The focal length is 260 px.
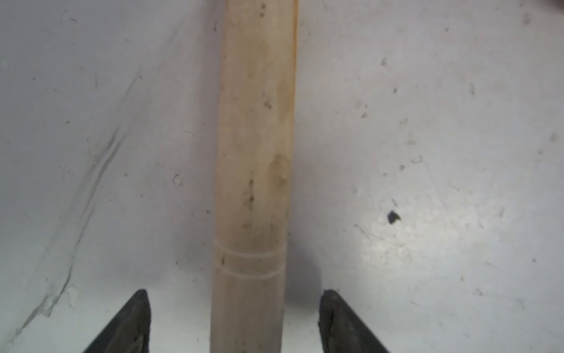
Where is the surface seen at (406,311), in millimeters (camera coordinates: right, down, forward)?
(44, 45, 108)

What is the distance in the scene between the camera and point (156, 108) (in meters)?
0.090

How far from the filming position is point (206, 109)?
90 mm

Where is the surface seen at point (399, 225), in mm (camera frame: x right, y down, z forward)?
(39, 15, 99)

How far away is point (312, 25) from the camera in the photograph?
83 millimetres

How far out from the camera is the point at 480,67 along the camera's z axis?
86 millimetres

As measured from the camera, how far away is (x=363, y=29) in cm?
8.4

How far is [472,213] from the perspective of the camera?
0.098m

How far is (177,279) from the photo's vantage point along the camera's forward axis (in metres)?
0.108

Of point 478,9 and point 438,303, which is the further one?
point 438,303

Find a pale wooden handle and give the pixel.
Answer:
[253, 128]

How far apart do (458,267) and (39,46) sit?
6.67 inches

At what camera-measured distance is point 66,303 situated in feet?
0.370

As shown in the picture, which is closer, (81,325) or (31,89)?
(31,89)

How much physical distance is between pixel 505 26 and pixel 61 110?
15.1cm

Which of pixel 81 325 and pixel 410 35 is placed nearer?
pixel 410 35

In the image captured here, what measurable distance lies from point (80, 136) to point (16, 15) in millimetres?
49
